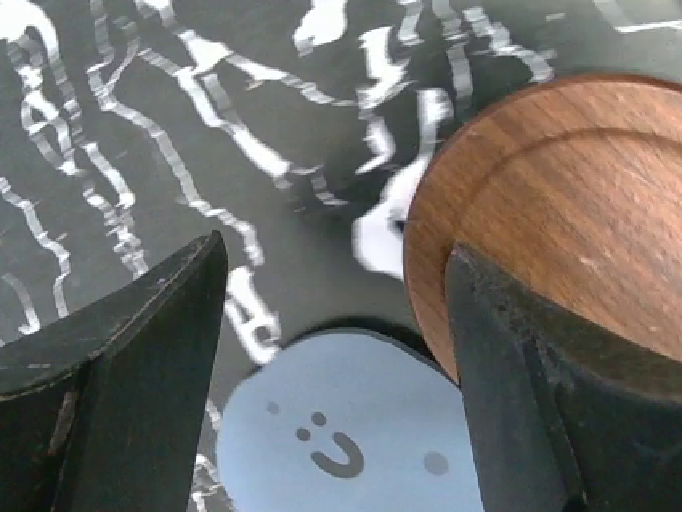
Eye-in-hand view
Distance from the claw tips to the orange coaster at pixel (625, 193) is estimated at 6.5 cm.
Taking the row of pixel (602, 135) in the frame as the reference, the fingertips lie below it.
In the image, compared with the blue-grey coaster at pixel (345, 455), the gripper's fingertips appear higher.
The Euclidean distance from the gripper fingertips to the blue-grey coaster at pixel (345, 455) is 6.2 cm.
